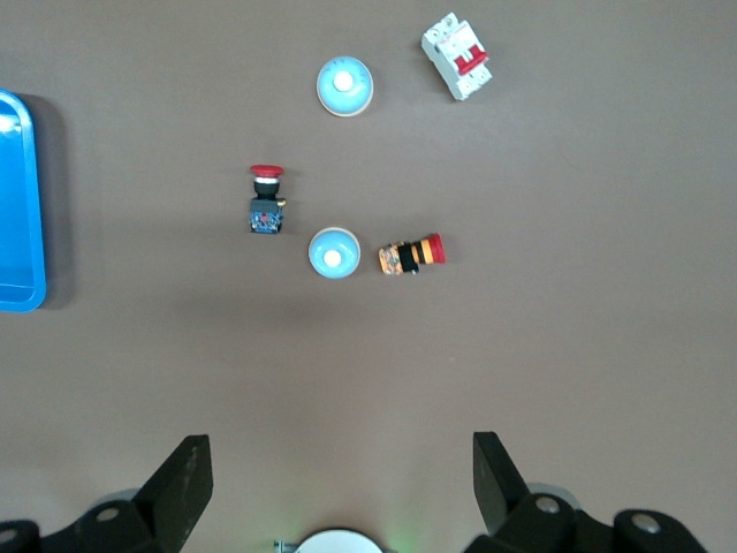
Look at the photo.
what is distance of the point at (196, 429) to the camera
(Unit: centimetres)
63 cm.
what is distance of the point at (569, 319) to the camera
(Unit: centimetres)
58 cm.
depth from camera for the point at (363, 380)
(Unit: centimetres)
61 cm.
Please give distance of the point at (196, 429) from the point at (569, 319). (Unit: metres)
0.53 m.
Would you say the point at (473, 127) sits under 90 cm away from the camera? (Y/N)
Y.
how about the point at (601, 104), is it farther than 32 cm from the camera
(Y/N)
Y.
